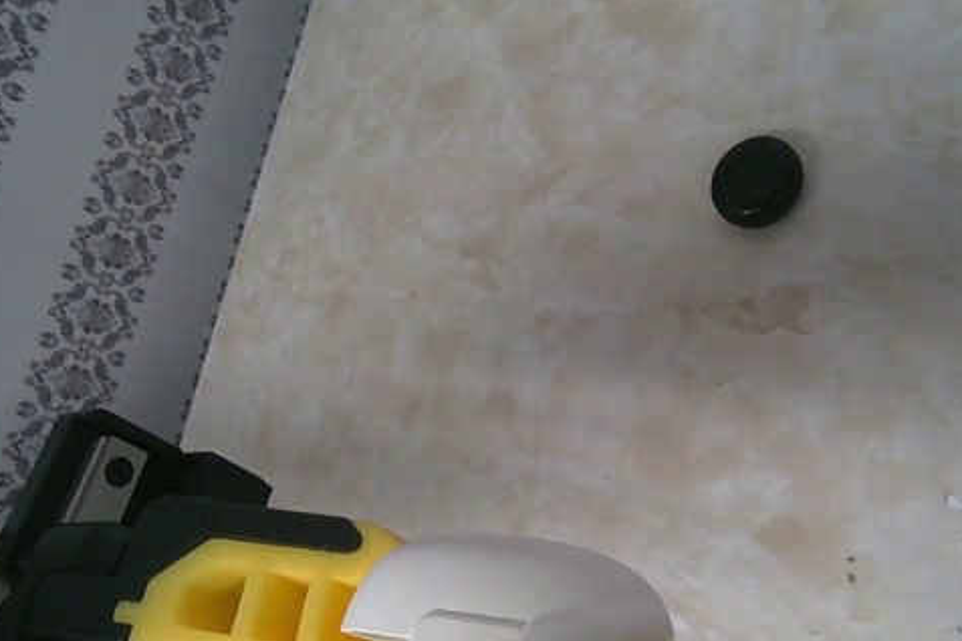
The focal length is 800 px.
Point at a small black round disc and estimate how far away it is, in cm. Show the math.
Location: (759, 176)
Endpoints: (723, 217), (791, 148)
Span in pixels = sqrt((791 - 723)^2 + (217 - 148)^2) = 97 px
Actual span ≈ 4.8 cm
Depth = focal length * actual span / span in pixels = 800 * 4.8 / 97 = 39.6 cm
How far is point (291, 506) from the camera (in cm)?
58.5
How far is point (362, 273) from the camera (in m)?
0.602
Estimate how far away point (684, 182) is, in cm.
45.7
